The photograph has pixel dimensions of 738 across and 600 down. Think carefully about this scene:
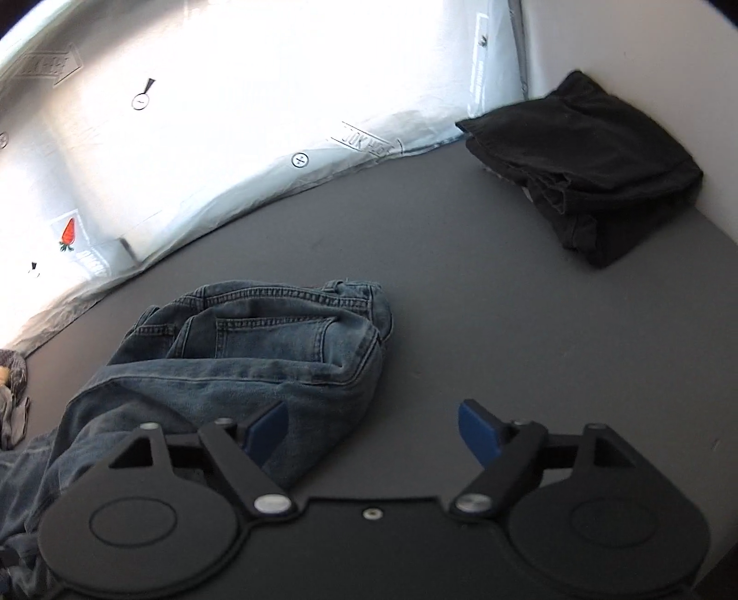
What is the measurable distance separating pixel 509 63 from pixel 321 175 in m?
0.47

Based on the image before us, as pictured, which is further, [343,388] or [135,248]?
[135,248]

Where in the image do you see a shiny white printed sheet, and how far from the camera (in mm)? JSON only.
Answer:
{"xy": [207, 115], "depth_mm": 446}

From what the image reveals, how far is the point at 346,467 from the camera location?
0.729ft

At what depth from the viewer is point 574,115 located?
1.205 feet

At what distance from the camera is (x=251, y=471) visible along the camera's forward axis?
0.07 meters

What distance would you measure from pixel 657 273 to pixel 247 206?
59.7 centimetres

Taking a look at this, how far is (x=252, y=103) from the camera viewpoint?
46.7cm

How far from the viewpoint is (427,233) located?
384 millimetres

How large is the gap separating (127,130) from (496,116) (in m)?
0.59

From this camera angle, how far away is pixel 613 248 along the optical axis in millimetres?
306

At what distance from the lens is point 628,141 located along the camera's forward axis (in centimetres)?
33.3

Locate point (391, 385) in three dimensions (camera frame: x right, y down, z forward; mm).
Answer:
(11, 51, 261)

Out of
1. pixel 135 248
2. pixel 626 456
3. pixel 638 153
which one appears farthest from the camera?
pixel 135 248

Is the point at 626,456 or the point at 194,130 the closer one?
the point at 626,456

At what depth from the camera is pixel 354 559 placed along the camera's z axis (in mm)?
43

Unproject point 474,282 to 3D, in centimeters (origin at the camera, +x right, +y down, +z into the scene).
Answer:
(9.5, -3.6, 32.0)

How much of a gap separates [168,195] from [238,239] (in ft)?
0.70
